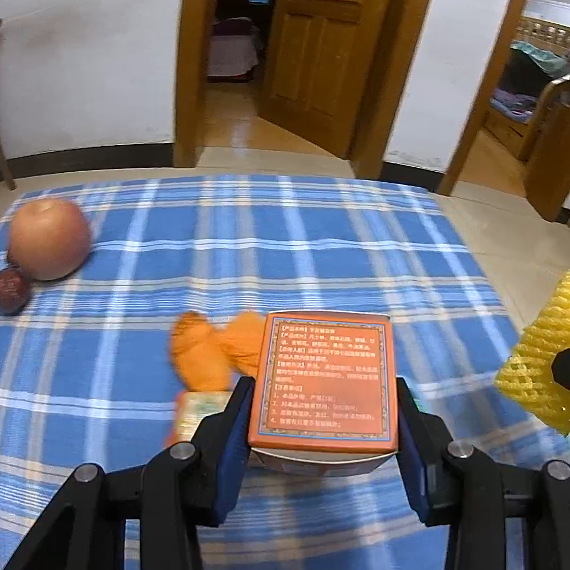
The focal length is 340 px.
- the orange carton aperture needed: 1.7 in
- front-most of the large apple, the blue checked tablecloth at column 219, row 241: the large apple
